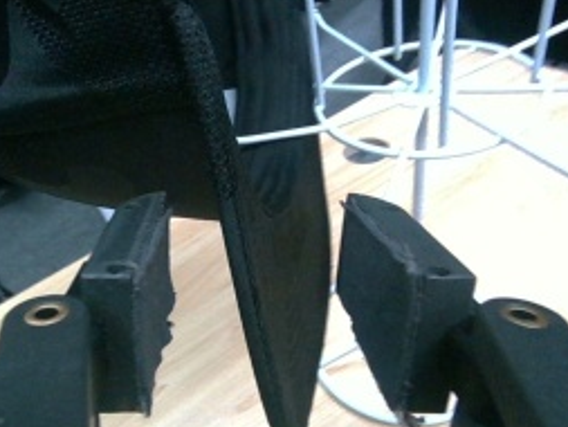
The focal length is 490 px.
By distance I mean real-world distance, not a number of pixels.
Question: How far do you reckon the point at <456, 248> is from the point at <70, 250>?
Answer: 1235 mm.

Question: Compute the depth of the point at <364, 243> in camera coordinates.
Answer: 95 mm.

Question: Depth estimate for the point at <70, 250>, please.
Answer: 1383 mm.

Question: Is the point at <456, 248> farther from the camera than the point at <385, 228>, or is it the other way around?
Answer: The point at <456, 248>.

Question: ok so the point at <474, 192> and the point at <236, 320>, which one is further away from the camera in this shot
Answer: The point at <474, 192>.

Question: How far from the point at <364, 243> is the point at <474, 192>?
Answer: 416 mm.

